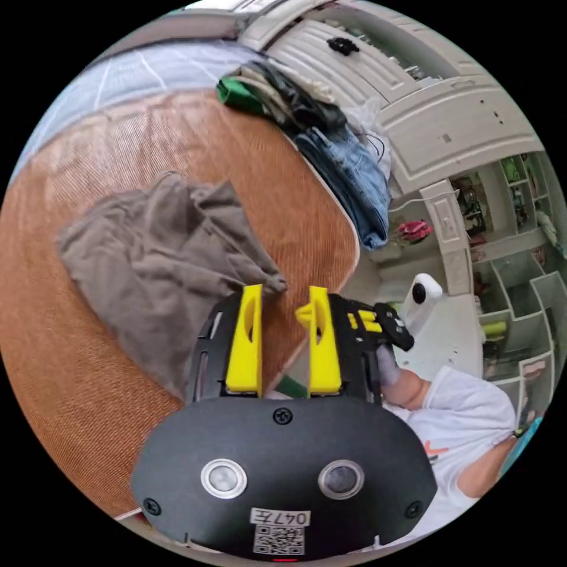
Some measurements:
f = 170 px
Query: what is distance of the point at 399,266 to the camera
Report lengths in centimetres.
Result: Its depth is about 501 cm.
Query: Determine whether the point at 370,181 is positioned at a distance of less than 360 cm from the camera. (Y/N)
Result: Y
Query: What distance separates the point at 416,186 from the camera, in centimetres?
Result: About 250 cm from the camera.
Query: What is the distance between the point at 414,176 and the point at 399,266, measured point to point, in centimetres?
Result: That's roughly 330 cm.
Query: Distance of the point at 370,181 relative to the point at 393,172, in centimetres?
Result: Looks like 199 cm.
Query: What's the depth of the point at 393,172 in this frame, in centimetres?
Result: Depth: 254 cm.
